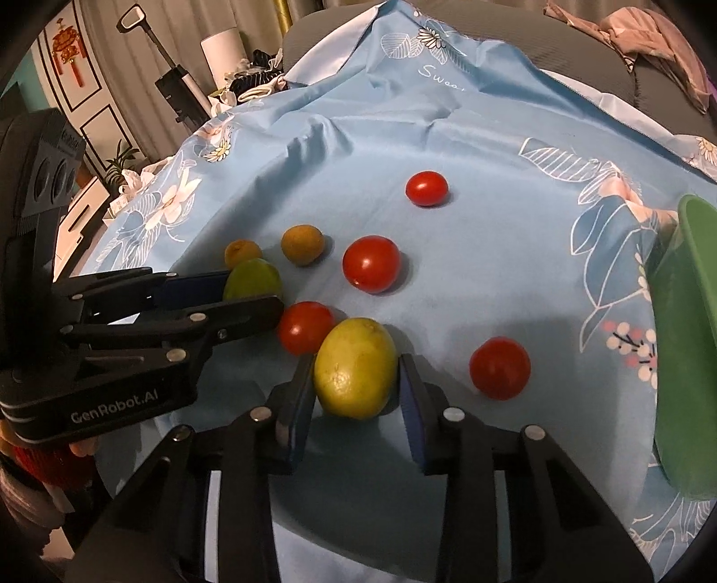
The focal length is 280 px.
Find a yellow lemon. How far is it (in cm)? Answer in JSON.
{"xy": [356, 368], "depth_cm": 9.7}
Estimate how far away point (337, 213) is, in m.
0.196
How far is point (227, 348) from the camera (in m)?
0.145
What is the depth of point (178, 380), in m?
0.065
